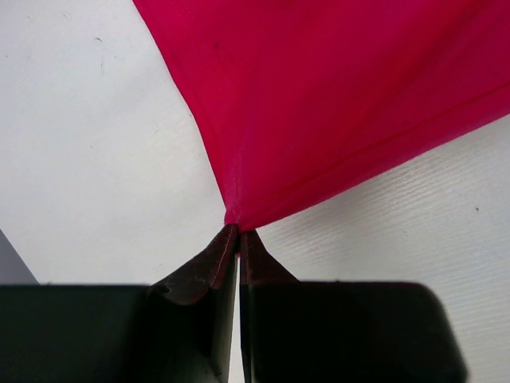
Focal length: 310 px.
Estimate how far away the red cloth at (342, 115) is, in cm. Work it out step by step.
Actual size ≈ 16.9 cm
Edges: (194, 115), (503, 115)
Size in pixels = 503 − 194 = 309 px
Depth = focal length × actual size ÷ size in pixels = 310 × 16.9 ÷ 309 = 17.0 cm
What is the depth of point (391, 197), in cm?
18.1
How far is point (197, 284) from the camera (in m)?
0.08
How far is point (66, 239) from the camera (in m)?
0.26
